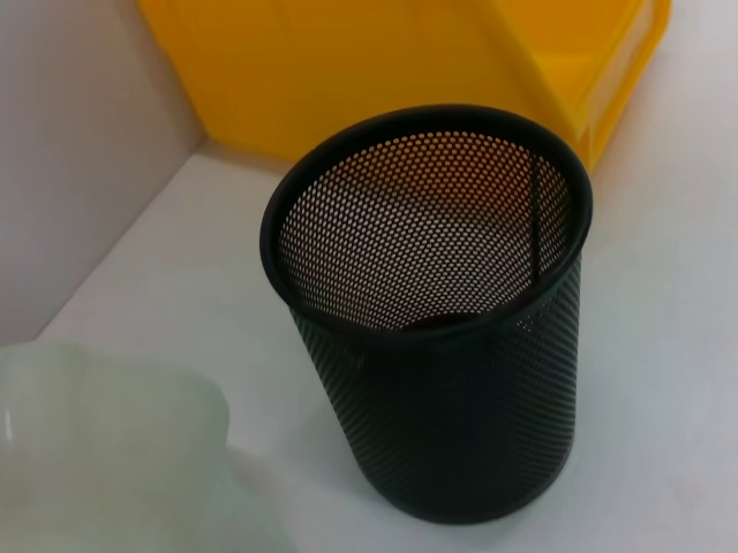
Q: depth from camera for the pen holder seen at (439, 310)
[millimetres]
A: 263 mm
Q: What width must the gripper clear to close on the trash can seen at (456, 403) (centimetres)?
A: 7.7 cm
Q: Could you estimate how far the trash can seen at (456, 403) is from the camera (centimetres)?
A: 17.1 cm
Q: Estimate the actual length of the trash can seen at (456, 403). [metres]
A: 0.127 m
